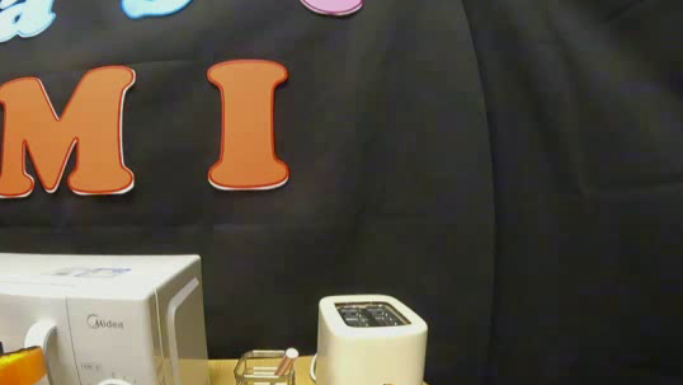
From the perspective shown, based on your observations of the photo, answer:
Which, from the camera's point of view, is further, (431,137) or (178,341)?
(431,137)

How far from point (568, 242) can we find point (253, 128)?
0.664 m

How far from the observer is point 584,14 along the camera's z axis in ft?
2.196

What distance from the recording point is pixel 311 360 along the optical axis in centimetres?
68.7

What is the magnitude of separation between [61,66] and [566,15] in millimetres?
1112

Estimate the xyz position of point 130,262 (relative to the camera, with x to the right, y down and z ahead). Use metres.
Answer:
(-0.266, 0.099, 0.453)

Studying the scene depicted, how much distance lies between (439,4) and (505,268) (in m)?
0.716

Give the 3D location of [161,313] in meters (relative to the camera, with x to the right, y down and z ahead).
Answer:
(-0.159, 0.123, 0.320)

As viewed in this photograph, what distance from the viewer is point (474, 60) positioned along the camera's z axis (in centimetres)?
87.9

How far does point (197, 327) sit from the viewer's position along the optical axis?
48.5cm

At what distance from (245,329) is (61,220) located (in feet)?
1.516

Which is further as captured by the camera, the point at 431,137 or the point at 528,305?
the point at 431,137

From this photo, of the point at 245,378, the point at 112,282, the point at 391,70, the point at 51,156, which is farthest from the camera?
the point at 391,70

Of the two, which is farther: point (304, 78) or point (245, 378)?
point (304, 78)

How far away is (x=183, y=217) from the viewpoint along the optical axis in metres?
0.736

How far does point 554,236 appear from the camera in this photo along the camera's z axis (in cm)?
71.1

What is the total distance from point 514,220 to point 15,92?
113.0cm

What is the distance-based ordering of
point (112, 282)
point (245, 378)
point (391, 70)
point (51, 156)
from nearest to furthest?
point (112, 282)
point (245, 378)
point (51, 156)
point (391, 70)

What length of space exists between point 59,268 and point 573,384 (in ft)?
2.864

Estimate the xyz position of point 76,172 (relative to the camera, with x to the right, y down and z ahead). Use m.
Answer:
(-0.527, -0.054, 0.684)

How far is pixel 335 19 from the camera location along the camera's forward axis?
836 millimetres

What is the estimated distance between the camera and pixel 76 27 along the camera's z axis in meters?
0.698

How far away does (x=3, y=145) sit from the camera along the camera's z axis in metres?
0.642
